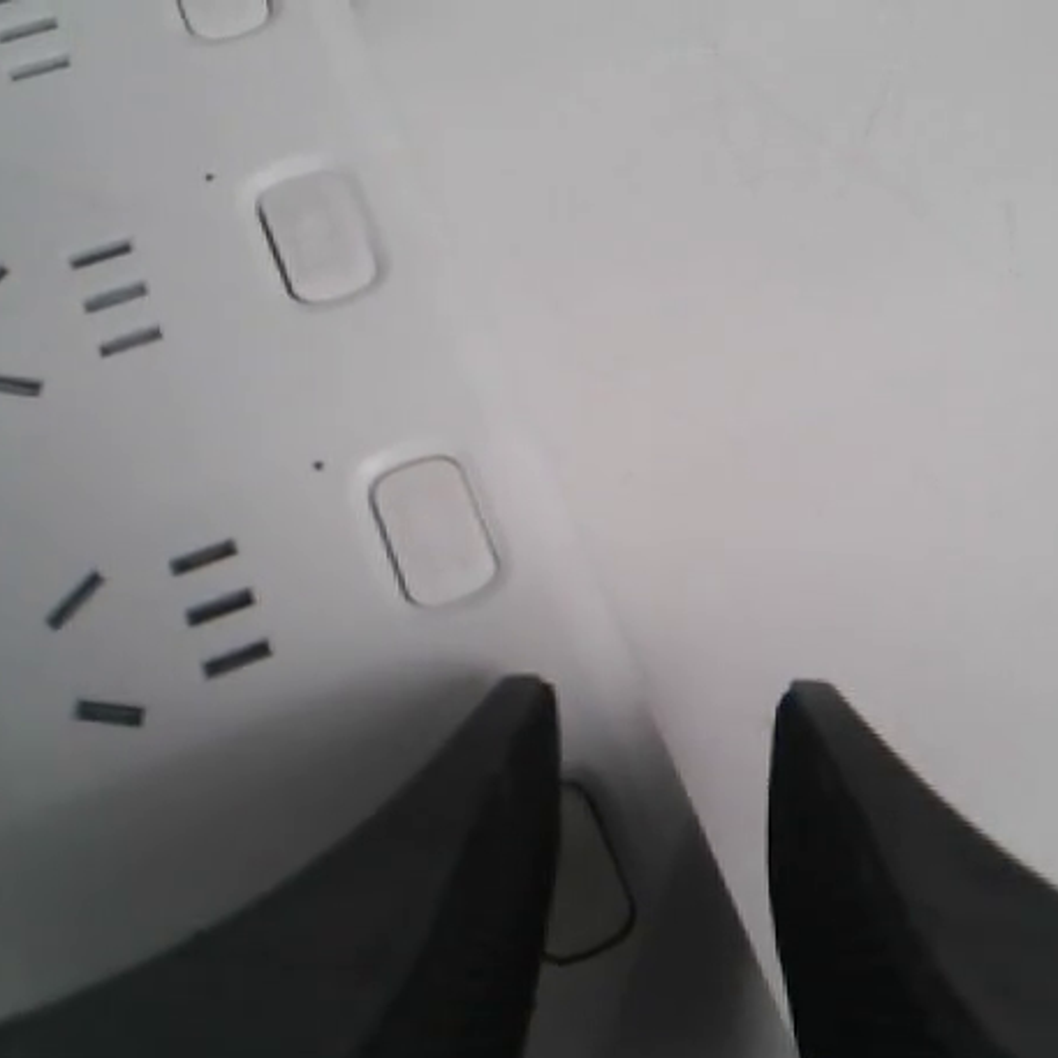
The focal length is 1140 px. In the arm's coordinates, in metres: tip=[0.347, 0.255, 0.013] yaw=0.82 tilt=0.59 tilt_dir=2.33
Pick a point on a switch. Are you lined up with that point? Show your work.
Switch: at (589, 876)
Where the gripper would land: (659, 827)
Error right in the picture ≈ -0.008 m
Error up in the picture ≈ -0.005 m
Picture right, in the arm's axes = (cos(yaw), sin(yaw)) = (cos(0.82), sin(0.82)) = (0.682, 0.731)
Picture up, in the arm's axes = (-sin(yaw), cos(yaw)) = (-0.731, 0.682)
Move = error right × picture right + error up × picture up = -0.008 × (0.682, 0.731) + (-0.005) × (-0.731, 0.682) = (-0.002, -0.009) m
New position = tip + move = (0.347, 0.255) + (-0.002, -0.009) = (0.345, 0.246) m
Length of the move = √((-0.002)² + (-0.009)²) = 0.009 m
Lined up (within 0.02 m)? 0.009 < 0.02, so yes
